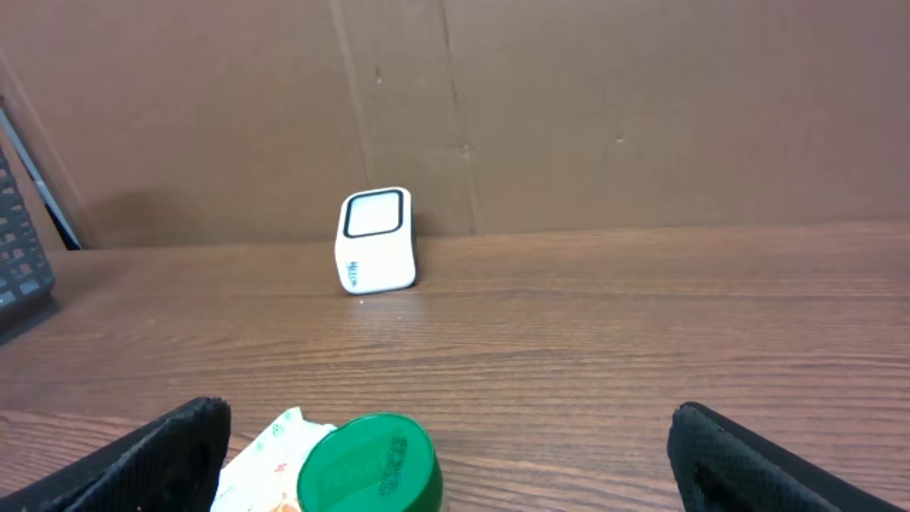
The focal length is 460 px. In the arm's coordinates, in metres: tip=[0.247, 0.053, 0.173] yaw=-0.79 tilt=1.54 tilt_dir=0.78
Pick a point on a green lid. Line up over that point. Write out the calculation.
Green lid: pixel (371, 467)
Going straight down, the gripper lands: below the image
Error right in the image: about -0.053 m
Error up in the image: about 0.078 m
Image right, in the arm's axes = (cos(yaw), sin(yaw)) = (cos(-0.79), sin(-0.79)) = (0.704, -0.710)
Image up, in the arm's axes = (-sin(yaw), cos(yaw)) = (0.710, 0.704)
Move = error right * image right + error up * image up = -0.053 * (0.704, -0.710) + 0.078 * (0.710, 0.704) = (0.018, 0.093) m
New position = tip + move = (0.247, 0.053) + (0.018, 0.093) = (0.265, 0.146) m
Distance to move = sqrt(0.018^2 + 0.093^2) = 0.095 m
Lined up before the move (within 0.02 m)? 0.095 >= 0.02, so no
